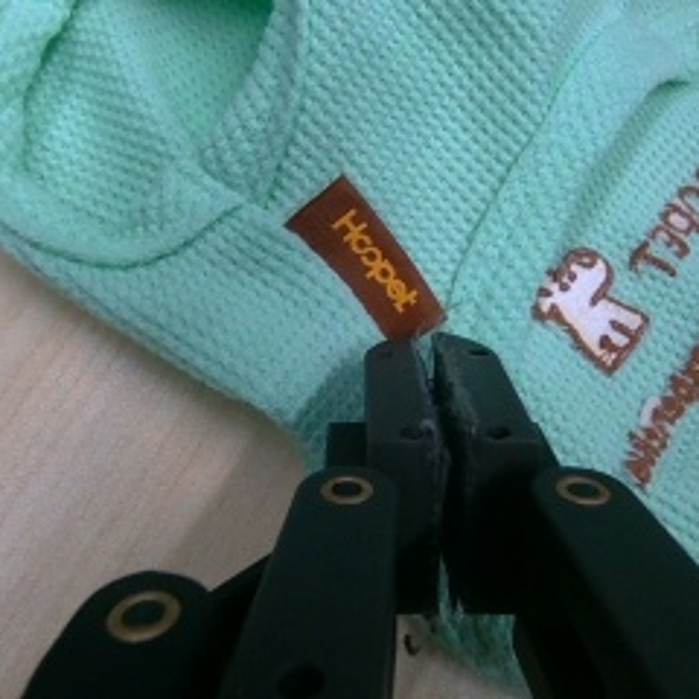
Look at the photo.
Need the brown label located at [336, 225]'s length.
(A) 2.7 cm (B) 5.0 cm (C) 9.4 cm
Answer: (A)
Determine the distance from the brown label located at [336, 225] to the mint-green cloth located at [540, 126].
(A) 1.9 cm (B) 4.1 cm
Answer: (B)
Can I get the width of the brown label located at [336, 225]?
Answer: 1.0 cm
